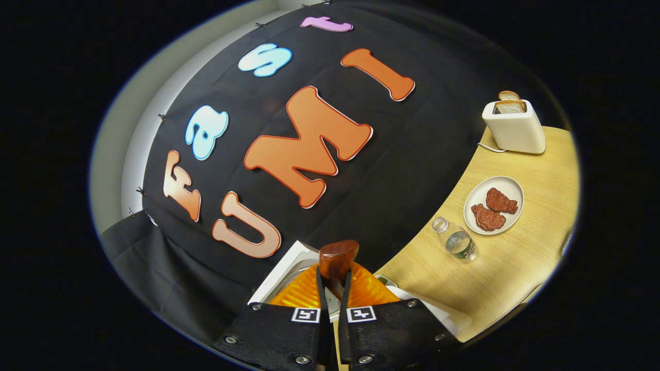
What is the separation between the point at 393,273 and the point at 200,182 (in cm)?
88.3

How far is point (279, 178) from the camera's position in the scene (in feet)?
1.764

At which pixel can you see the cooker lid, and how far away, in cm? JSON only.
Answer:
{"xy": [286, 268], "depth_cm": 24.5}

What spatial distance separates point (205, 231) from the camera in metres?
0.602

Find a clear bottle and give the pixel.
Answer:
(456, 242)

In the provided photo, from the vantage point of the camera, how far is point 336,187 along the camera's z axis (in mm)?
559

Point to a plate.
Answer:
(510, 185)

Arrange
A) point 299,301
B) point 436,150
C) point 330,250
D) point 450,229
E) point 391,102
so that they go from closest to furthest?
point 299,301 < point 330,250 < point 450,229 < point 391,102 < point 436,150

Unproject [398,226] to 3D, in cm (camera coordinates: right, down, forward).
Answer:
(27.5, 17.1, 61.2)

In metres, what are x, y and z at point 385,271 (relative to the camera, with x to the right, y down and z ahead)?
(0.216, 0.372, 0.550)

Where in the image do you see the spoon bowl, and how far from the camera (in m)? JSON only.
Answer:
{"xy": [337, 257], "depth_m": 0.104}

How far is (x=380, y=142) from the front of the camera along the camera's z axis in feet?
1.721

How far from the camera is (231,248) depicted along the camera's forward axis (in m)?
0.649

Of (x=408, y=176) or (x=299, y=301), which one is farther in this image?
(x=408, y=176)

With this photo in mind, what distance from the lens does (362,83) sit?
46.3 centimetres

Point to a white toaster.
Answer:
(515, 129)

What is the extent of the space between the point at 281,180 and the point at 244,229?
0.990 ft

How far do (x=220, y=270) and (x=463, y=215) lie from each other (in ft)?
3.815

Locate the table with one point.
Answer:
[521,268]

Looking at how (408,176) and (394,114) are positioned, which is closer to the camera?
(394,114)

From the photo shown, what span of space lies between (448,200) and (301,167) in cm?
56.9

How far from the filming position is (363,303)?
74 mm

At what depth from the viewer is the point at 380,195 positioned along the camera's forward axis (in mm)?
574
